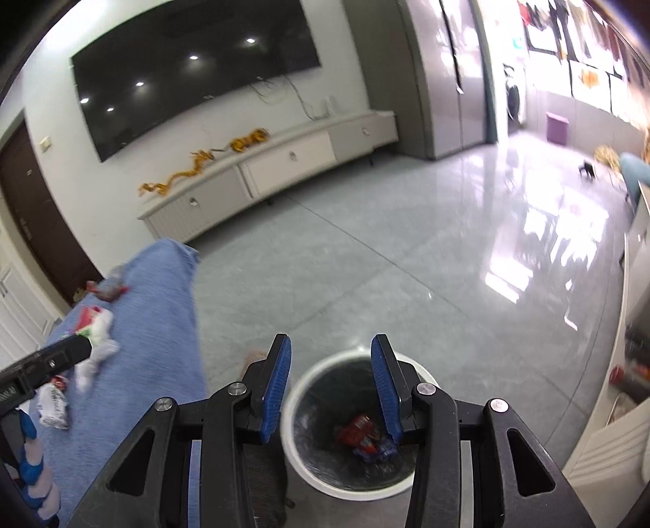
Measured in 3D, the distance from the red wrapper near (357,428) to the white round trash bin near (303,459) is 173 mm.
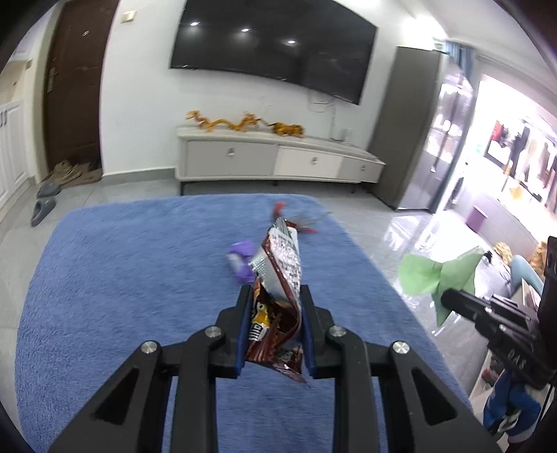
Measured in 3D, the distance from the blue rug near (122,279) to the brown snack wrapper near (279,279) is 231 mm.
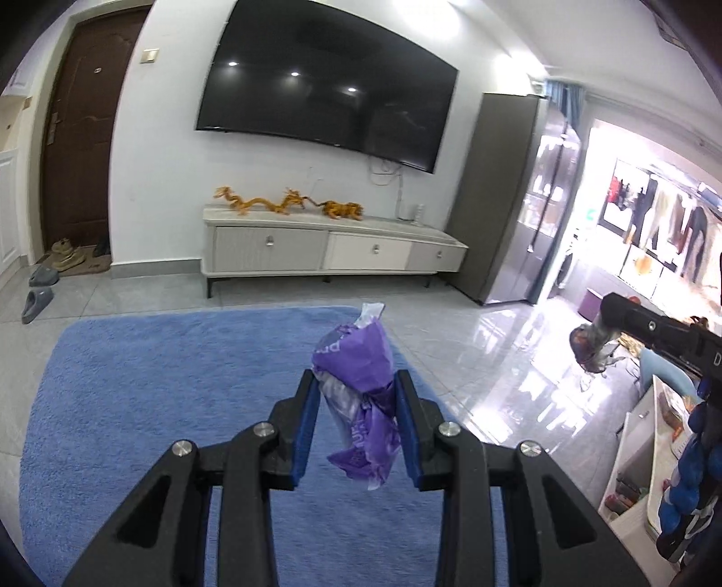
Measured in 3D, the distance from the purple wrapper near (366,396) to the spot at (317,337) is 343 mm.
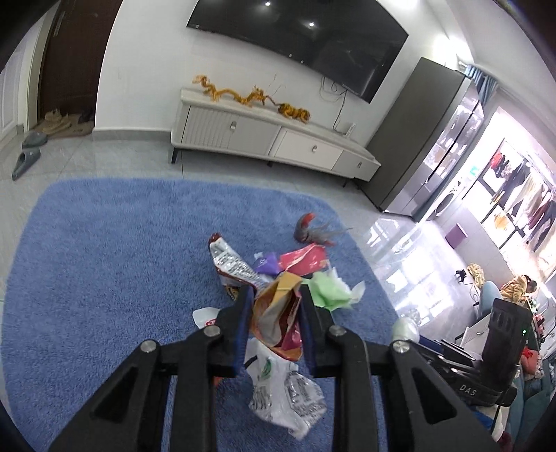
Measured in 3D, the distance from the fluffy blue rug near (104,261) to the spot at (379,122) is 2339 mm.
